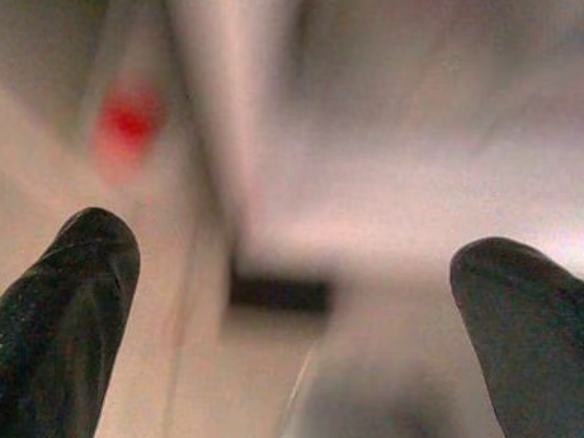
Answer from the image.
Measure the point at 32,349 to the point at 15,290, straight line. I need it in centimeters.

1.2 cm

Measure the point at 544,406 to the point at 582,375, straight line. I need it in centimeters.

1.0 cm

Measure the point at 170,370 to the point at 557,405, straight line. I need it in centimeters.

56.7 cm

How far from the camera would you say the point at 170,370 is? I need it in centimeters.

58.8 cm

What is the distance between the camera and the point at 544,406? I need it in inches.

2.9 in

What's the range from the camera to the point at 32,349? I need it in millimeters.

59 mm

